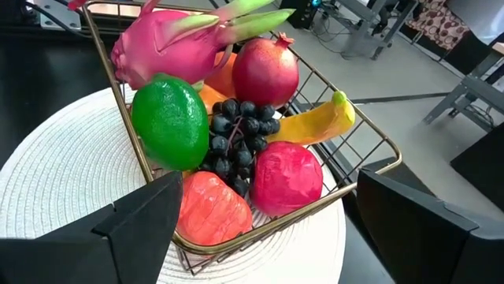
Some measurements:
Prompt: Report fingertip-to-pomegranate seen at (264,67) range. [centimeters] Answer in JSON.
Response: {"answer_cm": 18.0}

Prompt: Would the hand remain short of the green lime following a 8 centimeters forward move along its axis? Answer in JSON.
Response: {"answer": true}

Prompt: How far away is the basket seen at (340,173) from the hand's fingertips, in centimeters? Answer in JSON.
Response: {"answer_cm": 27.4}

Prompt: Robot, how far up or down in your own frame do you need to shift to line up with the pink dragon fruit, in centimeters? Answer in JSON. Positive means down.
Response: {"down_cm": -5.8}

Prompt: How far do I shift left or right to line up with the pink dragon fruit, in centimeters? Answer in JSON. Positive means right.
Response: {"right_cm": -8.3}

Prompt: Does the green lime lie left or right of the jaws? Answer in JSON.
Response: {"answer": "left"}

